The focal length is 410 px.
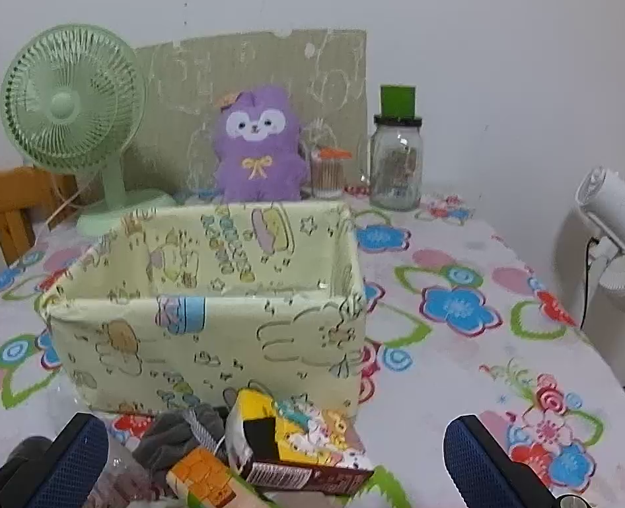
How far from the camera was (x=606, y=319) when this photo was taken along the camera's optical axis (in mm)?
884

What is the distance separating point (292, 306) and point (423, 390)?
0.134 m

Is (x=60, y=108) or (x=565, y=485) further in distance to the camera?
(x=60, y=108)

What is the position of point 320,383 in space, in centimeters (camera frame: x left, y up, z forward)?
(-0.5, -7.4, 22.5)

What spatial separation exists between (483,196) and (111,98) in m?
0.661

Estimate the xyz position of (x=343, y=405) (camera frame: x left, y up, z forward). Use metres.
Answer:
(-0.020, -0.090, 0.232)

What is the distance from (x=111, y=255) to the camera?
0.293 metres

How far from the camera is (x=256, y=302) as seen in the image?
0.202 m

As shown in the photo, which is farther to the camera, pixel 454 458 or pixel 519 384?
pixel 519 384

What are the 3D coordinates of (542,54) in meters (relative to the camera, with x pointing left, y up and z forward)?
(-0.441, 0.390, 0.619)

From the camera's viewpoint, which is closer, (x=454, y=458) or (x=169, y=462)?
(x=454, y=458)

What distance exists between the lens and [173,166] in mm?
703

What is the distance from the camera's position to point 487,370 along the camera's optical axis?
28.6 centimetres

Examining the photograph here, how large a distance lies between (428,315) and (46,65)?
0.543 meters

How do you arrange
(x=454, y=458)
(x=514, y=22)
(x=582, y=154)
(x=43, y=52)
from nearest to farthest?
(x=454, y=458)
(x=43, y=52)
(x=514, y=22)
(x=582, y=154)

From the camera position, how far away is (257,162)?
0.577 metres

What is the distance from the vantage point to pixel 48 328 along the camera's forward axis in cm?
20.6

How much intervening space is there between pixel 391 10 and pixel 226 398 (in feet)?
2.144

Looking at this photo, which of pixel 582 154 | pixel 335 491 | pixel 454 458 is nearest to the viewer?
pixel 454 458

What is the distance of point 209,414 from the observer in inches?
8.17

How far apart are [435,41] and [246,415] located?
0.676 m

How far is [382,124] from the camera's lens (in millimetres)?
561

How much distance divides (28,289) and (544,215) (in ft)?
3.007
